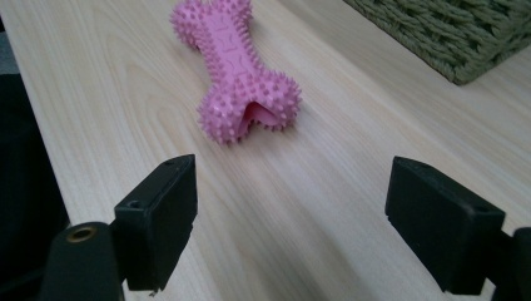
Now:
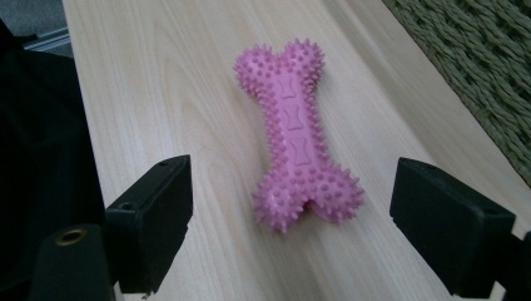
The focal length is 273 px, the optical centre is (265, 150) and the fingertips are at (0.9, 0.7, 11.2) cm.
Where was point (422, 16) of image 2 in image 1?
out of view
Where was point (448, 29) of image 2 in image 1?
out of view
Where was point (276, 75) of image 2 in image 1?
[208, 16]
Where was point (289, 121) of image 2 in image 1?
[223, 45]
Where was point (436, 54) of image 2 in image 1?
out of view
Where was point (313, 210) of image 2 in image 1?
[259, 119]
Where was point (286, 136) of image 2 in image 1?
[222, 56]
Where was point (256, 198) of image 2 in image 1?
[200, 111]
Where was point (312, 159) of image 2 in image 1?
[248, 69]
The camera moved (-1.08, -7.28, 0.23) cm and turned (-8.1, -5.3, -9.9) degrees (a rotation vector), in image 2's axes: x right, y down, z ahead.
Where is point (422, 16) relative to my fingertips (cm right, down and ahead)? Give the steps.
In image 1: out of view, so can't triangulate
Estimated depth ≈ 18.8 cm
Right of the camera ≈ 11.0 cm
Down from the camera ≈ -9.3 cm
Offset = (right, down, depth) - fingertips = (11.0, -9.3, 18.8) - (0.9, 0.7, 11.2) = (10.1, -10.0, 7.6) cm
Between the fingers? no
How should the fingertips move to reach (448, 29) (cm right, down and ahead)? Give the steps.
In image 1: out of view, so can't triangulate
Estimated depth ≈ 17.3 cm
Right of the camera ≈ 11.8 cm
Down from the camera ≈ -7.7 cm
Offset = (right, down, depth) - fingertips = (11.8, -7.7, 17.3) - (0.9, 0.7, 11.2) = (10.9, -8.4, 6.1) cm
Between the fingers? no
